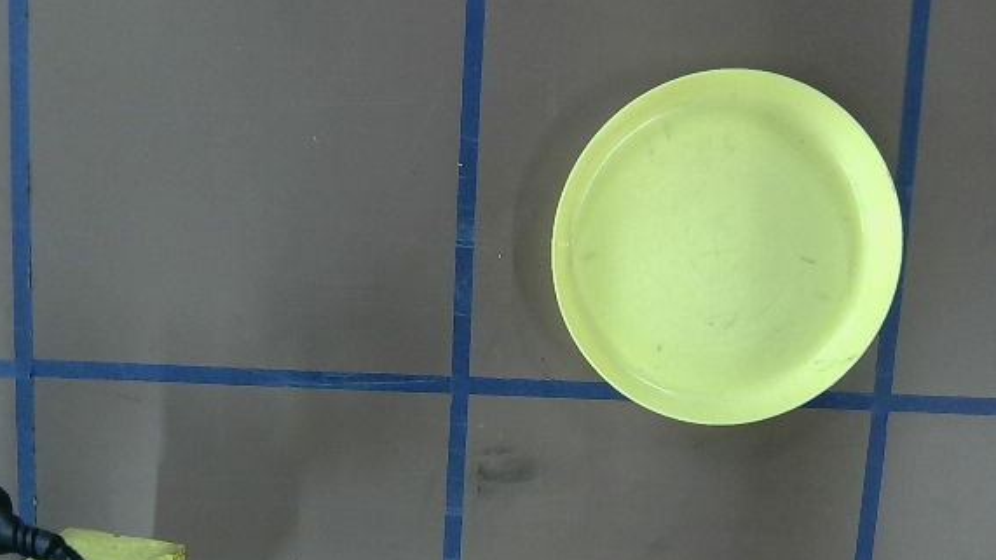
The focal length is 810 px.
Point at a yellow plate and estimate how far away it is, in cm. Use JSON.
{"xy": [728, 227], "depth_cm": 43.9}
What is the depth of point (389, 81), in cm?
43.1
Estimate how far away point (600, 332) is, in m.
0.444
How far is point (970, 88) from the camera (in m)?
0.432
